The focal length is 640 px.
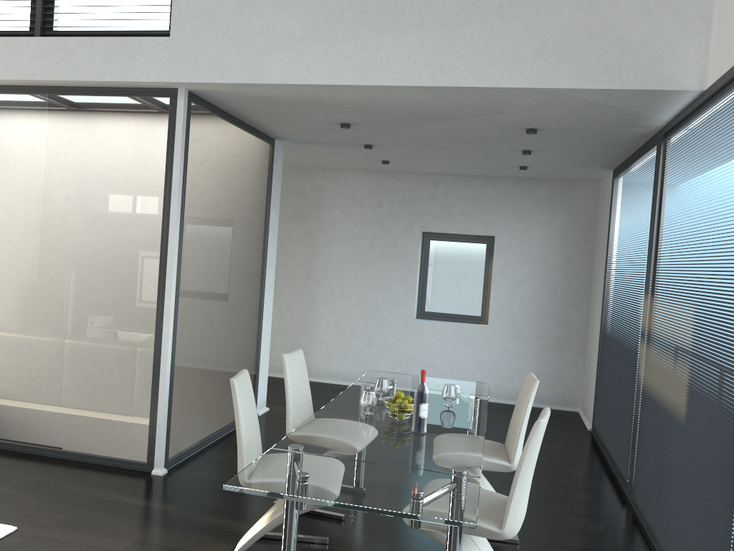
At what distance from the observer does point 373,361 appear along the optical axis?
7.98 metres

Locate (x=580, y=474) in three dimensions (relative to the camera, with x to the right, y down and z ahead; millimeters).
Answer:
(1726, 1610, 5144)

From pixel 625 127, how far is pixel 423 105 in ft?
4.90

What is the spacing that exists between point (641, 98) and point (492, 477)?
2.92 m

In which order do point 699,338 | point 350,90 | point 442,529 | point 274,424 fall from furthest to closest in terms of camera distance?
point 274,424 > point 350,90 > point 699,338 > point 442,529

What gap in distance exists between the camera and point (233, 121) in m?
5.20

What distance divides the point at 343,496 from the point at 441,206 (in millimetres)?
5764

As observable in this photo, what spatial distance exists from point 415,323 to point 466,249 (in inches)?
44.1

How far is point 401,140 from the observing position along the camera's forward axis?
5.72 metres

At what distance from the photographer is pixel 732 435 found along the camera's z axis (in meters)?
2.78

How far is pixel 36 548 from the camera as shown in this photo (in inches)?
130

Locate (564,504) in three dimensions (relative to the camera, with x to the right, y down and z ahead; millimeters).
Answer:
(1388, 1604, 4467)

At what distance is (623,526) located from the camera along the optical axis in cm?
415

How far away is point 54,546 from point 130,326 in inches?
62.5

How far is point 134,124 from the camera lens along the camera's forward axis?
4487 mm

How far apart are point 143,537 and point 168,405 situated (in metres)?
1.15

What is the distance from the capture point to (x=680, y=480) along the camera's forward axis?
3464mm

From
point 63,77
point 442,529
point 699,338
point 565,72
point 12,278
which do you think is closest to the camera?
point 442,529

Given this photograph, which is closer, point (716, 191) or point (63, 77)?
point (716, 191)

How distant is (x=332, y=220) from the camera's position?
8061 mm

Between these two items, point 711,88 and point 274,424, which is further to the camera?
point 274,424

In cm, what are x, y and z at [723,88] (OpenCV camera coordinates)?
(187, -98, 334)

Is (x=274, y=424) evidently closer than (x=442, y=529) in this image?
No
